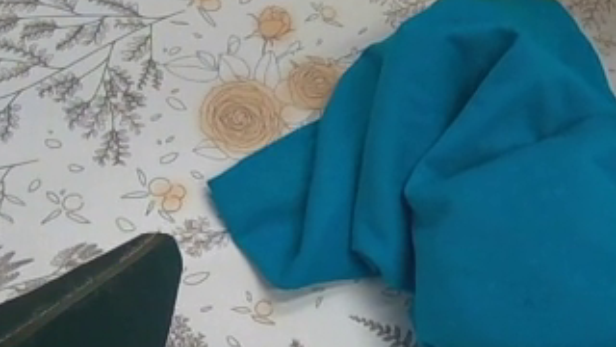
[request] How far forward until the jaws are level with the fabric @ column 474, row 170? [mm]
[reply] 120 mm
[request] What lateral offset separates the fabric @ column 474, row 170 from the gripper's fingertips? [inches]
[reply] 1.2 in right
